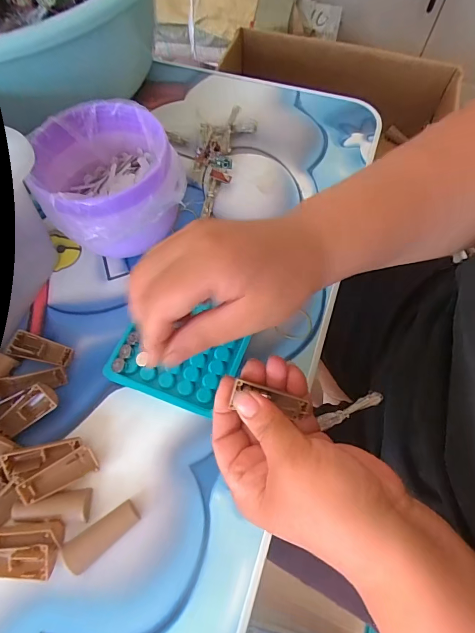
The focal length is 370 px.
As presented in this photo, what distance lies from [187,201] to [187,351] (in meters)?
0.20

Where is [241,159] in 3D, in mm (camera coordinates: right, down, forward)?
(4, -167, 389)

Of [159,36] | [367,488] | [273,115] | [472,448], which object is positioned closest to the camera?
[367,488]

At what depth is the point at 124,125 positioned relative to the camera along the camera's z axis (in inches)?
12.21

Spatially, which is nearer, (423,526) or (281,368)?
(423,526)

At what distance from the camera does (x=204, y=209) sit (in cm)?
35.5

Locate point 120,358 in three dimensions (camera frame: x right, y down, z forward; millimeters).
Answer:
(-89, 32, 279)

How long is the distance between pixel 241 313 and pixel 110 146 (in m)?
0.23

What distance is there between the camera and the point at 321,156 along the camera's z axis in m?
0.39

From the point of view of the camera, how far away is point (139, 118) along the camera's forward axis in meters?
0.30

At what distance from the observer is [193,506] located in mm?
254

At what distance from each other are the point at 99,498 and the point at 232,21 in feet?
3.19

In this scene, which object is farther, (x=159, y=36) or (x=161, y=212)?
(x=159, y=36)

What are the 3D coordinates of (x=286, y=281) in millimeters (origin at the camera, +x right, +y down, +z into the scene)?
(27, -19, 203)

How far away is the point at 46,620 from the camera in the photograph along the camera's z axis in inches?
8.98

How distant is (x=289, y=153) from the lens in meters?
0.39

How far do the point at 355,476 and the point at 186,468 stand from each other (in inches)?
5.10

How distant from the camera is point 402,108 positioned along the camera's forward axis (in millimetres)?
685

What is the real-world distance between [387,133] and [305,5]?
0.40 metres

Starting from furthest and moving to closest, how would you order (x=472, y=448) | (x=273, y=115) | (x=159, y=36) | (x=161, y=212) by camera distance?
(x=159, y=36) → (x=273, y=115) → (x=161, y=212) → (x=472, y=448)

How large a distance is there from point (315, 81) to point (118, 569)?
0.79m

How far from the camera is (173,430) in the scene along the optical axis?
27.3cm

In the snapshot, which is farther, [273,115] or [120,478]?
[273,115]
